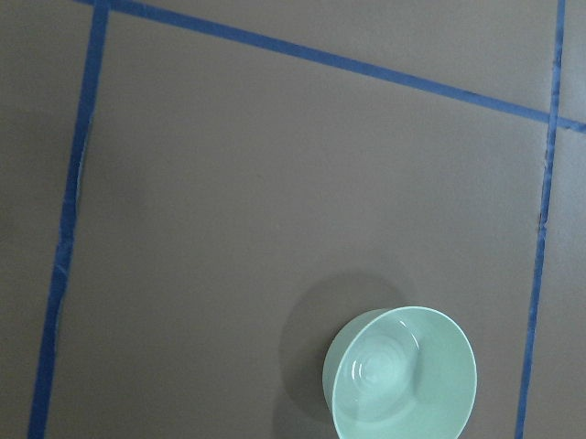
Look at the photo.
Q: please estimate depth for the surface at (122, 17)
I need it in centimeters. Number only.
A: 28.5
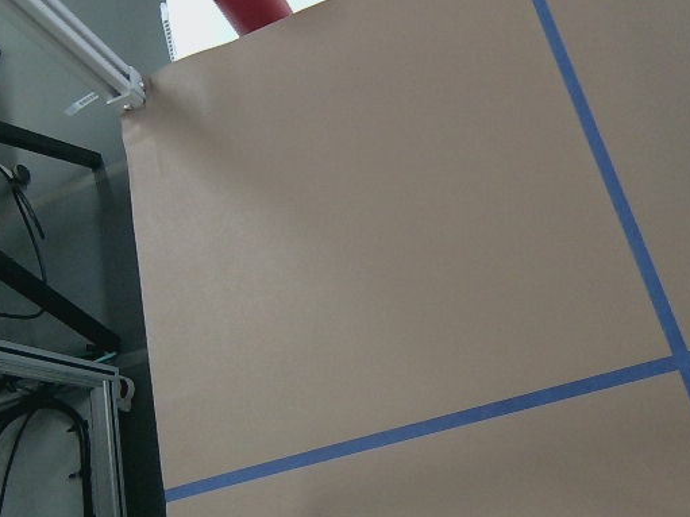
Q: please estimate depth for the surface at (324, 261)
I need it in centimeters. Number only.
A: 51.9
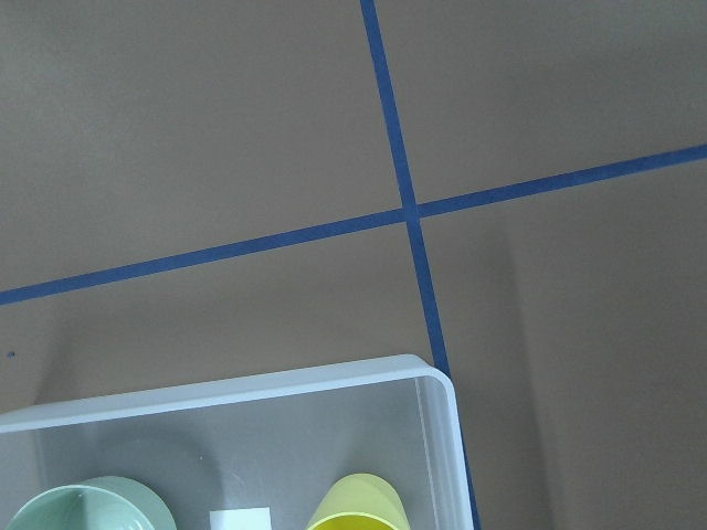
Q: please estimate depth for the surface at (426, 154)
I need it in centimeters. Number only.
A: 37.2
